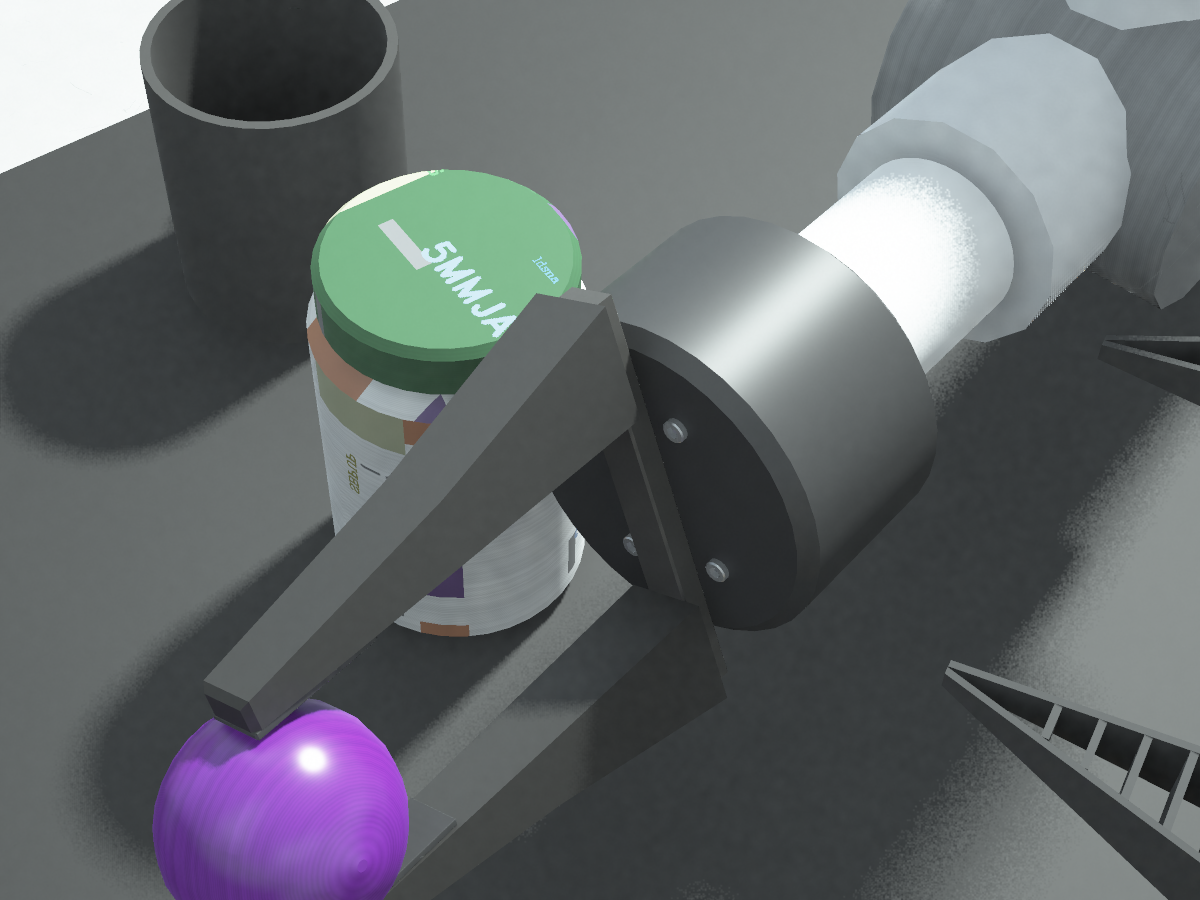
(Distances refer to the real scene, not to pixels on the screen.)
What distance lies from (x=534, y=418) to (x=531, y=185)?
0.288m

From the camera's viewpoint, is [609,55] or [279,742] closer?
[279,742]

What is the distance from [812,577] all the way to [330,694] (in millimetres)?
171

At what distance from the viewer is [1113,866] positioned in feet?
1.493

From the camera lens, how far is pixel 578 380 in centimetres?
33.5

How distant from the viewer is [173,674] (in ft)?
1.585

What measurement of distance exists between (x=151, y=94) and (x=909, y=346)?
0.245 meters

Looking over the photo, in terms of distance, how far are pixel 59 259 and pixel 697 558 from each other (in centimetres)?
28.9

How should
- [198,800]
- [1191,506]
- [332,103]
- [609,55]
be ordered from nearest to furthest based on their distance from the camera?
[198,800], [1191,506], [332,103], [609,55]

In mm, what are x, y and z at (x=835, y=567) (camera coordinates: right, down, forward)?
(46, 23, 362)

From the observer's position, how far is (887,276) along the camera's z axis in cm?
38.6

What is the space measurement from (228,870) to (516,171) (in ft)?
1.160

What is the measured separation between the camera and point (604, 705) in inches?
14.10

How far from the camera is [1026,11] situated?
1.422ft

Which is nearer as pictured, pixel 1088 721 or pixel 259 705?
pixel 259 705

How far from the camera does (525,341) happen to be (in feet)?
1.111

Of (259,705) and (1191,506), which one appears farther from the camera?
(1191,506)

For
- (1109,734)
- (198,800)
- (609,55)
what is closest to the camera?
(198,800)

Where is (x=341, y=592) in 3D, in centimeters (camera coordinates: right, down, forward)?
(-4.3, 2.4, 30.9)

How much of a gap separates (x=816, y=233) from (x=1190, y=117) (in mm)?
92

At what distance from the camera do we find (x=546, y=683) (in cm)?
36.5

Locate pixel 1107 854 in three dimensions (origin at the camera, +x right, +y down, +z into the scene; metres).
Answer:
(0.125, 0.100, 0.457)

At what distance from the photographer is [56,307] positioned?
56.5 centimetres
